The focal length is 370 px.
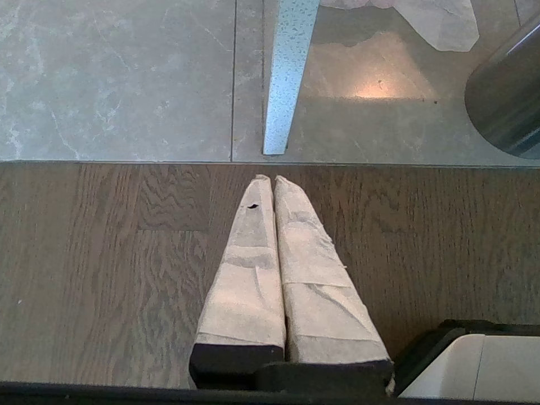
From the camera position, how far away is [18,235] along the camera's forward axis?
0.646 meters

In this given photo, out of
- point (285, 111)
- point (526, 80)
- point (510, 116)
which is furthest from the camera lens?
point (510, 116)

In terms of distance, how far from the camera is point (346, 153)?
74.1 cm

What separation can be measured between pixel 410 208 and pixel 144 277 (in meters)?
0.514

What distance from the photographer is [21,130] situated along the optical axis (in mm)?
703

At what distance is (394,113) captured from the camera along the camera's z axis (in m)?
0.772

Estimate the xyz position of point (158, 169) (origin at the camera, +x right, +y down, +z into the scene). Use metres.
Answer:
(-0.220, -0.064, 0.703)

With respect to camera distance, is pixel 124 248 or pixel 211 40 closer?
pixel 124 248

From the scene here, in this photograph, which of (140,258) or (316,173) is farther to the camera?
(316,173)

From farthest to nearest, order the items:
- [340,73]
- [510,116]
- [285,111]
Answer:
[340,73]
[510,116]
[285,111]

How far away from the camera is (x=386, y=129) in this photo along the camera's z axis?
761 mm

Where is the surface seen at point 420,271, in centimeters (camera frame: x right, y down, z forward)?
(27.2, 12.7, 69.1)

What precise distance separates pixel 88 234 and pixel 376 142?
58.6 centimetres

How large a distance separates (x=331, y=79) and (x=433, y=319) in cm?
50.6

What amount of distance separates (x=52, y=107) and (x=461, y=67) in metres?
0.864

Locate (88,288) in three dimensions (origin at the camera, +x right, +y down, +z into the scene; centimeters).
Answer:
(-33.0, 15.6, 62.9)

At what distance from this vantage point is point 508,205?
2.412 feet

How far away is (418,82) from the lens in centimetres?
79.6

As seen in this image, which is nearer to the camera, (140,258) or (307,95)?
(140,258)

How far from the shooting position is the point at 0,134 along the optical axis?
0.697m

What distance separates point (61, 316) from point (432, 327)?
65.8 centimetres

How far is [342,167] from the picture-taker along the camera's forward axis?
2.408 feet

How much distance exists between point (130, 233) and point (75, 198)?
133 mm
